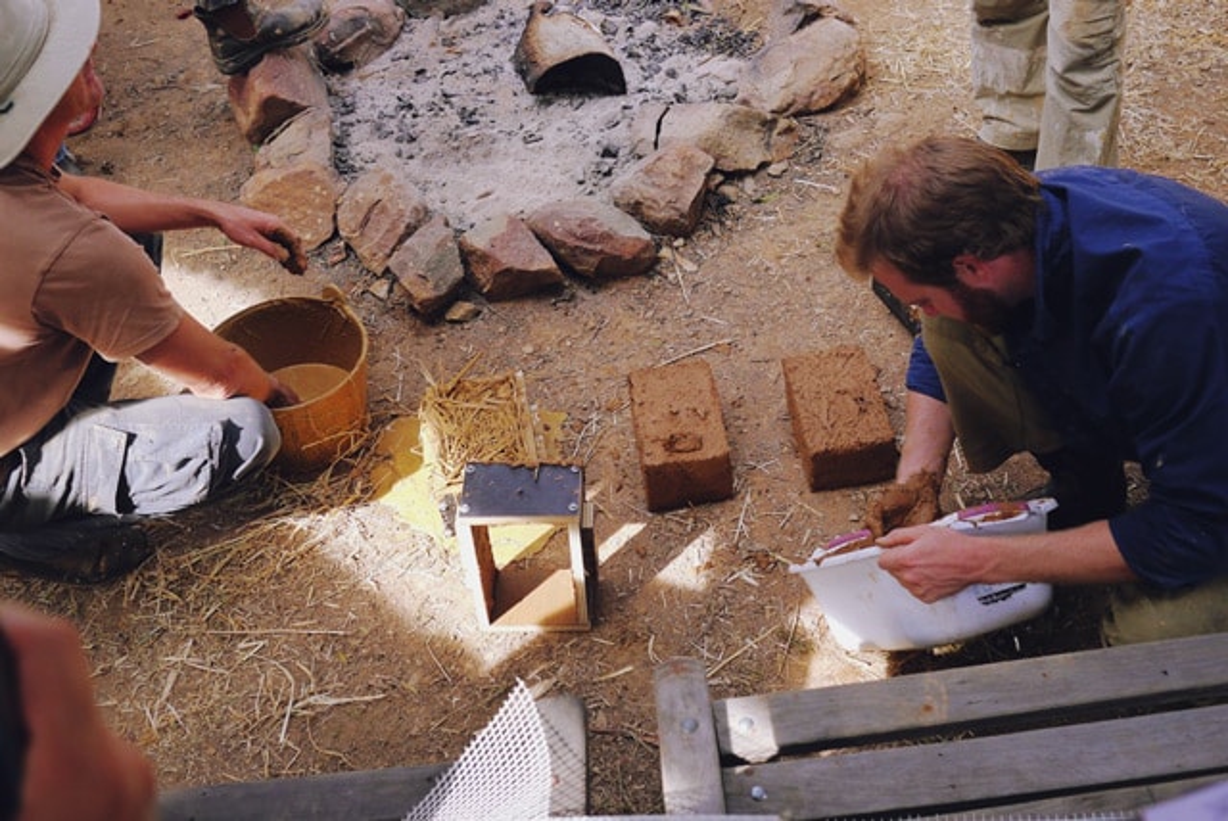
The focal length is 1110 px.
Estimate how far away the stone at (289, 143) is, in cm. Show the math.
Edges: (254, 154), (334, 154)
Real size ~ 34.1 cm
Size in pixels = 334 - 254 = 80 px
Distance = focal length * real size / size in pixels = 1110 * 34.1 / 80 = 473.1 cm
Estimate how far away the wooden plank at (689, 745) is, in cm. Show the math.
Edges: (678, 657), (696, 813)
Real size ~ 29.1 cm
Size in pixels = sqrt((696 - 678)**2 + (813 - 657)**2) = 157 px
Distance = focal length * real size / size in pixels = 1110 * 29.1 / 157 = 205.7 cm
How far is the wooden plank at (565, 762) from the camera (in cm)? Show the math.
Edges: (559, 694), (572, 816)
Real size ~ 26.0 cm
Size in pixels = sqrt((572 - 559)**2 + (816 - 694)**2) = 123 px
Distance = focal length * real size / size in pixels = 1110 * 26.0 / 123 = 234.6 cm
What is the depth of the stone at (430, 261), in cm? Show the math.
Edges: (401, 296), (457, 240)
Real size ~ 28.9 cm
Size in pixels = sqrt((457 - 401)**2 + (296 - 240)**2) = 79 px
Distance = focal length * real size / size in pixels = 1110 * 28.9 / 79 = 406.1 cm
